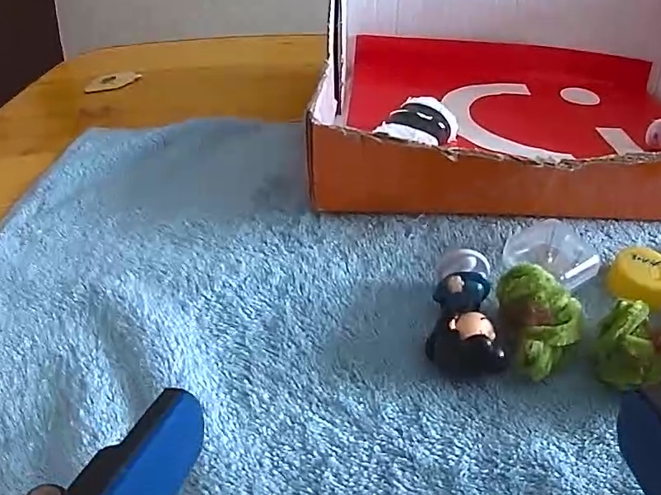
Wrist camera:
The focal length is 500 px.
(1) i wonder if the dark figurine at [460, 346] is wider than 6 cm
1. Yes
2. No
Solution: 2.
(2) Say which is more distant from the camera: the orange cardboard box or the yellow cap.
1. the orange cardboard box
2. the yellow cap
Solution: 1.
